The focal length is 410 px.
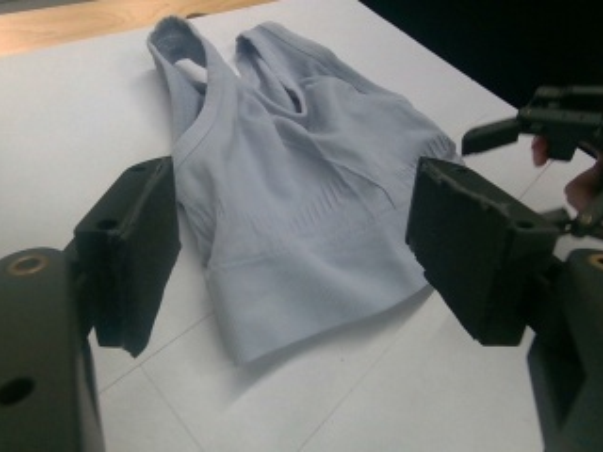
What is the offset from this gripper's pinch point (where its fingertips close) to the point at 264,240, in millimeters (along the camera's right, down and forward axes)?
(-19, 14, 150)

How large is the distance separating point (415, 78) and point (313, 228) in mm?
326

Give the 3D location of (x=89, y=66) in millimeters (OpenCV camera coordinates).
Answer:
(-194, -146, 358)

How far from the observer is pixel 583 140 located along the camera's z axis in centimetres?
29.8

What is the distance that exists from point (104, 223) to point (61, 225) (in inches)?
8.55

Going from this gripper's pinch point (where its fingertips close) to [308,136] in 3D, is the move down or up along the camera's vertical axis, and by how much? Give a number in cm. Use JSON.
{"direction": "up", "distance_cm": 6.3}

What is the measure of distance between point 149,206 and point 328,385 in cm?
20.1

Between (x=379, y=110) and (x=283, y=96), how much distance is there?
93 millimetres

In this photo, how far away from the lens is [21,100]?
1.017 feet

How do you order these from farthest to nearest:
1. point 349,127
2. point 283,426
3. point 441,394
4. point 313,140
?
point 349,127, point 313,140, point 441,394, point 283,426

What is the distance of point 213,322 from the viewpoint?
252mm

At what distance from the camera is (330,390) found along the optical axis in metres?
0.25

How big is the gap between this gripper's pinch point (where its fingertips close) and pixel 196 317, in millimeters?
167

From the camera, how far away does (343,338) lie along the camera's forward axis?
0.28 m

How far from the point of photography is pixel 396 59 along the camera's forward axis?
21.24 inches

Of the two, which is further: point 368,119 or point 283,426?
point 368,119

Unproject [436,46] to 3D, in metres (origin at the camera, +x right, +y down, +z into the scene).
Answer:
(0.216, -0.292, 0.679)

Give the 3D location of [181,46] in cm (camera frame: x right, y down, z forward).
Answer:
(-11.2, -16.9, 37.4)

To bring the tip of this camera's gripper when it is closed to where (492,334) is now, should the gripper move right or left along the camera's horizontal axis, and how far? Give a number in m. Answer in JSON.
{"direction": "right", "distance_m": 0.044}

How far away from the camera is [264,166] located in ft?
1.00

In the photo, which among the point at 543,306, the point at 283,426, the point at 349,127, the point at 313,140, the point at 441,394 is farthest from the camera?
the point at 349,127

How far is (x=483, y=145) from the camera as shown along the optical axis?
0.33 metres

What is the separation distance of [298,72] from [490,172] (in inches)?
8.89

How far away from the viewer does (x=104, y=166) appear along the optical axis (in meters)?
0.30

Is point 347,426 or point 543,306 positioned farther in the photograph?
point 347,426

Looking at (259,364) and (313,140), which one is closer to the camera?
(259,364)

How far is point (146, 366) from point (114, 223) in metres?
0.17
